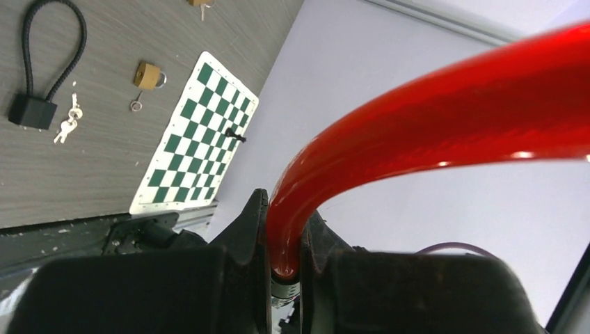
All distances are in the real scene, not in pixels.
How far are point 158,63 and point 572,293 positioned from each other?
3.917 feet

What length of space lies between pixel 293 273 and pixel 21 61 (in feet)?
1.19

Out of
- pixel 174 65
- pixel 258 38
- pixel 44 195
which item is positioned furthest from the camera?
pixel 258 38

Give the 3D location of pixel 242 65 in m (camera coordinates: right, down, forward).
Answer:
(-0.122, -0.239, 0.698)

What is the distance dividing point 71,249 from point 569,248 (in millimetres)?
1078

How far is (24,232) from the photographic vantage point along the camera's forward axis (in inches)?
15.04

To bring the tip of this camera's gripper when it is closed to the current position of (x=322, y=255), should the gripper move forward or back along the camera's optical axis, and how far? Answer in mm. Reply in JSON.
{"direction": "back", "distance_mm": 72}

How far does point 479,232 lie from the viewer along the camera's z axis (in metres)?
0.78

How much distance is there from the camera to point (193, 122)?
2.028 feet

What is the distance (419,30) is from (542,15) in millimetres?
270

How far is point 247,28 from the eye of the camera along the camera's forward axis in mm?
645

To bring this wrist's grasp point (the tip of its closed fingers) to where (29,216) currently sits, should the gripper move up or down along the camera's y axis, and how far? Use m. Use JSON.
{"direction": "down", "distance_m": 0.044}

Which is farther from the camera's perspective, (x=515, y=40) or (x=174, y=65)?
(x=515, y=40)

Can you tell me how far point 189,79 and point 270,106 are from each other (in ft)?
1.23

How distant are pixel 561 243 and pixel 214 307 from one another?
3.290 ft

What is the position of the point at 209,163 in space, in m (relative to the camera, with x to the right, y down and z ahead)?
(-0.215, -0.012, 0.760)

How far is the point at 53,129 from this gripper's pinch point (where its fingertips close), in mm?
360

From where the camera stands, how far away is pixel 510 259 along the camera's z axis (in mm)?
769

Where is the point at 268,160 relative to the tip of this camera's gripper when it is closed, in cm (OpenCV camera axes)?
(-7.6, -4.0, 74.7)

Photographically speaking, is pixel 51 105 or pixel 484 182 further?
pixel 484 182

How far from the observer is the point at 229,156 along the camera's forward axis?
2.812ft

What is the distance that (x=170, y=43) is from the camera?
1.525ft

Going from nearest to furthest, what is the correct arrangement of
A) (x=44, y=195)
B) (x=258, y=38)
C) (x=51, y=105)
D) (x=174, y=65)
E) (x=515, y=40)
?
(x=51, y=105), (x=44, y=195), (x=174, y=65), (x=258, y=38), (x=515, y=40)

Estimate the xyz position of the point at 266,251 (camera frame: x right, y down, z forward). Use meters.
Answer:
(-0.008, 0.022, 0.080)

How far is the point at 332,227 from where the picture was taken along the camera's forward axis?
0.85 meters

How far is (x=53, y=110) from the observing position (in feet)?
1.09

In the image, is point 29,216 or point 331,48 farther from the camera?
point 331,48
